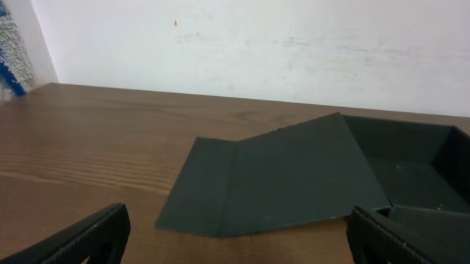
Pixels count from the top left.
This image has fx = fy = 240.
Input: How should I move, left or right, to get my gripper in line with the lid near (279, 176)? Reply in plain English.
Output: The lid near (279, 176) lies to the gripper's right.
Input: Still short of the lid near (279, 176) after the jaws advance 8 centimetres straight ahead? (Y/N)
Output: Y.
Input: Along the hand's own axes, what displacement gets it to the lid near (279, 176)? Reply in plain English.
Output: You'd move 5.9 centimetres to the right, 13.0 centimetres down and 20.2 centimetres forward.
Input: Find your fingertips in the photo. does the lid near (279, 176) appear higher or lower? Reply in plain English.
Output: In the photo, the lid near (279, 176) appears higher than the fingertips.
